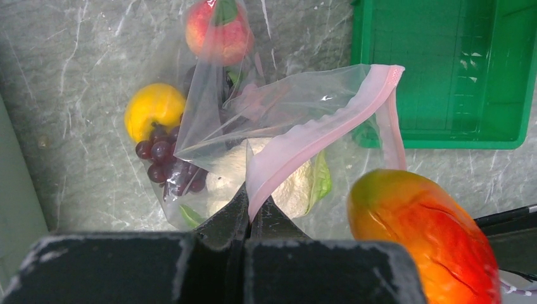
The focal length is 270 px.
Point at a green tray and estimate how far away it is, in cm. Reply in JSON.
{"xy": [461, 41], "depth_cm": 40.0}
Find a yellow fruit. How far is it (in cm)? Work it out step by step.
Position in the image: (155, 107)
Edges: (124, 121), (185, 98)
Apparent size = √((185 - 124)² + (121 - 98)²) = 65 px
Physical size ≈ 7.2 cm
Depth = focal length · physical size / apparent size = 270 · 7.2 / 65 = 29.9 cm
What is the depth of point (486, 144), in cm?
36.6
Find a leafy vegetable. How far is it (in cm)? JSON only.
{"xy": [321, 188], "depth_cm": 22.9}
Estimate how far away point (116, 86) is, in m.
0.35
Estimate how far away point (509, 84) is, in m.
0.38
